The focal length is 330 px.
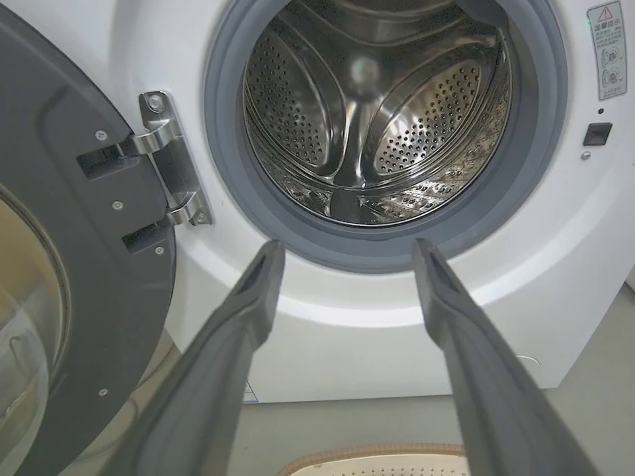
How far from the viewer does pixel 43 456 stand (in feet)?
1.037

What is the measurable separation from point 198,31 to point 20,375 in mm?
273

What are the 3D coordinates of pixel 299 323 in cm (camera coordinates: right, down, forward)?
(-2.5, 11.6, 44.8)

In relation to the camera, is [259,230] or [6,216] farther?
[259,230]

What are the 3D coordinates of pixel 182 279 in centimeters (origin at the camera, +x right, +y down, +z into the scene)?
(-16.1, 5.0, 41.0)

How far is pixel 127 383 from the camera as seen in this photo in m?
0.353

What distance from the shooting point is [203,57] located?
0.280 meters

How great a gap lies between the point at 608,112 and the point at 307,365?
0.490 m

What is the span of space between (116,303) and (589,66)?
0.470m

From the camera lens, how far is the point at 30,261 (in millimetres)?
248

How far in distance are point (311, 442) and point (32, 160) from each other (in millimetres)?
547

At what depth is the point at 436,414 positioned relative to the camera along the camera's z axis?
55.6 cm

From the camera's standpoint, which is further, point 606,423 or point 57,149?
point 606,423

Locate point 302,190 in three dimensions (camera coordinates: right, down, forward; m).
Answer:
(-0.023, -0.069, 0.484)

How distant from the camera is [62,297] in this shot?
279 mm

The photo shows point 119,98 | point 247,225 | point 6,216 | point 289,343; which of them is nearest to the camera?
point 6,216

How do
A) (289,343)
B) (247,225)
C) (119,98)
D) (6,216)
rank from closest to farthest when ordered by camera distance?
1. (6,216)
2. (119,98)
3. (247,225)
4. (289,343)

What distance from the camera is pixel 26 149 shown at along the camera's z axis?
23.1 centimetres

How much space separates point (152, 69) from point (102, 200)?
119mm

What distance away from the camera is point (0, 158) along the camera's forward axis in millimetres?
224

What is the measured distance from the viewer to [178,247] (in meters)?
0.384

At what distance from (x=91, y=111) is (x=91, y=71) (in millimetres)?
51

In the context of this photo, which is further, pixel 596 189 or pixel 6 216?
pixel 596 189
